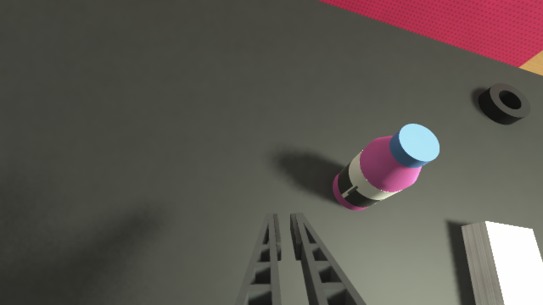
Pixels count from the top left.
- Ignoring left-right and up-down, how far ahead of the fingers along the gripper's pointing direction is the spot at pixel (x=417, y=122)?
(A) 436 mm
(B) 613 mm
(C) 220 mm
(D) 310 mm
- (C) 220 mm
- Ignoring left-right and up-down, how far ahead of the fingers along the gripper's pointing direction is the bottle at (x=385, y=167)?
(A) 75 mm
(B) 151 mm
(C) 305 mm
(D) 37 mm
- (A) 75 mm
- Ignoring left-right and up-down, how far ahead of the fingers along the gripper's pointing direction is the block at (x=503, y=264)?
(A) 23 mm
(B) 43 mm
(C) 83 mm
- (C) 83 mm
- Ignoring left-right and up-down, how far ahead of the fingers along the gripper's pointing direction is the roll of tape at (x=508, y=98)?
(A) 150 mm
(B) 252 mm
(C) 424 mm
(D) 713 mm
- (B) 252 mm
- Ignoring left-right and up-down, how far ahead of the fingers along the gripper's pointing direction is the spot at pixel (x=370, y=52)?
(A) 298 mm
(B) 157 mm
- (A) 298 mm
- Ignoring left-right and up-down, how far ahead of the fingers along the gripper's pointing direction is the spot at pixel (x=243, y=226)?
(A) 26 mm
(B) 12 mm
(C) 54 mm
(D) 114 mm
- (D) 114 mm
